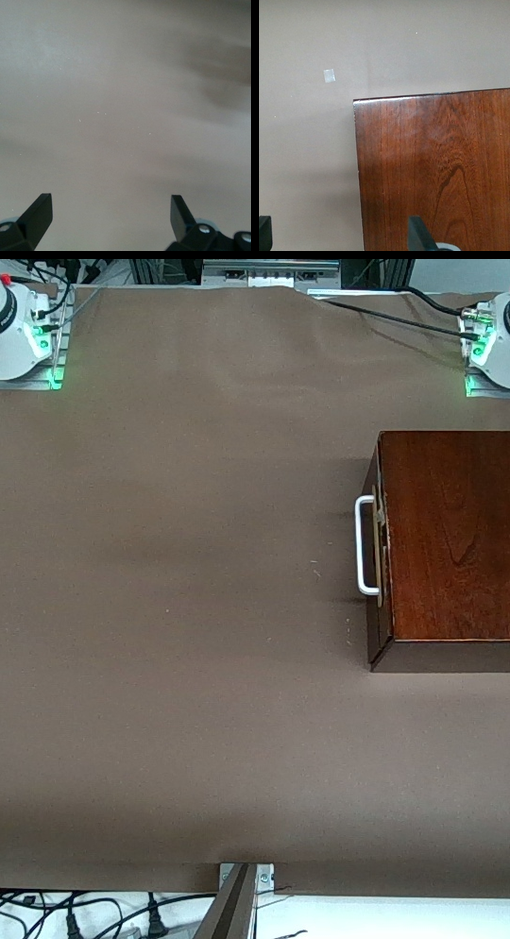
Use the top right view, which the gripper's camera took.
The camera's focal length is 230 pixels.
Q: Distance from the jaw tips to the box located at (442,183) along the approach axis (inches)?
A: Roughly 7.8in
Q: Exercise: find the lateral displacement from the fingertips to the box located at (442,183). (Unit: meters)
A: 0.150m right
